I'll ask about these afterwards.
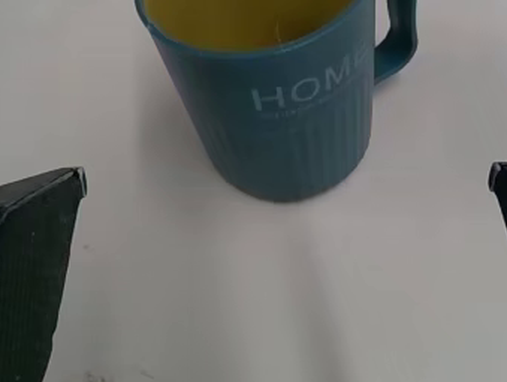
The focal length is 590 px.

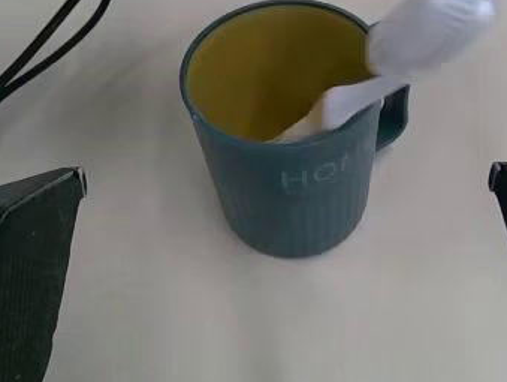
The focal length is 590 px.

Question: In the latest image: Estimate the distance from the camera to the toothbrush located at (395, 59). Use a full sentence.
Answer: The distance between the lens and the toothbrush located at (395, 59) is 18.8 centimeters.

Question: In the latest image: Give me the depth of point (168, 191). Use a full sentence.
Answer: Seen from the camera, point (168, 191) lies at a depth of 30.8 centimeters.

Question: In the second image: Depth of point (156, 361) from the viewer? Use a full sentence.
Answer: The depth of point (156, 361) is 26.1 centimeters.

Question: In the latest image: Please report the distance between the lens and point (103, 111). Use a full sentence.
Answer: Measured from the camera, point (103, 111) is 34.2 centimeters away.

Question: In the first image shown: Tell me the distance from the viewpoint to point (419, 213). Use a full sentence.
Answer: Point (419, 213) appears at a camera distance of 23.2 centimeters.

